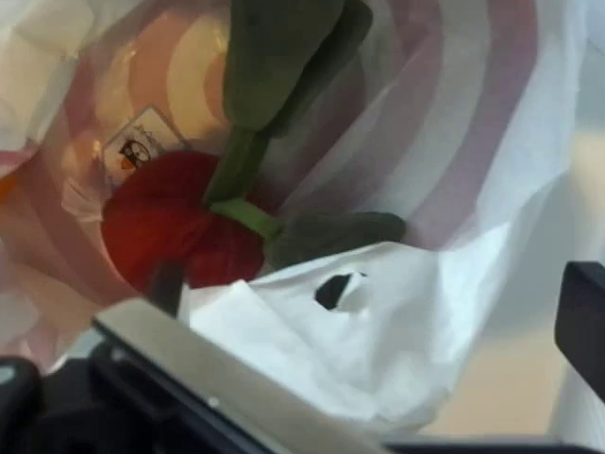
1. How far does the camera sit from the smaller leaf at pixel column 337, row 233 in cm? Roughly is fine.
33 centimetres.
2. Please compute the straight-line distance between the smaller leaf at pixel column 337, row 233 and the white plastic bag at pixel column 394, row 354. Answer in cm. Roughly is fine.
10 centimetres.
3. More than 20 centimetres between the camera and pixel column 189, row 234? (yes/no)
Yes.
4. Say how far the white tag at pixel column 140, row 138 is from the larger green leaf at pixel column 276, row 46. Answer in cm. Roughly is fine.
11 centimetres.
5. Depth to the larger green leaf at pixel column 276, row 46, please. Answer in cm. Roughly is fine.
31 centimetres.
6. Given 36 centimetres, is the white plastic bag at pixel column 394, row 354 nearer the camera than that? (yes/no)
Yes.
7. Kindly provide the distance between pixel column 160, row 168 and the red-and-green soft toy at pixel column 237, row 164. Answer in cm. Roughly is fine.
5 centimetres.
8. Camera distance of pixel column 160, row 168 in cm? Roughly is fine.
36 centimetres.
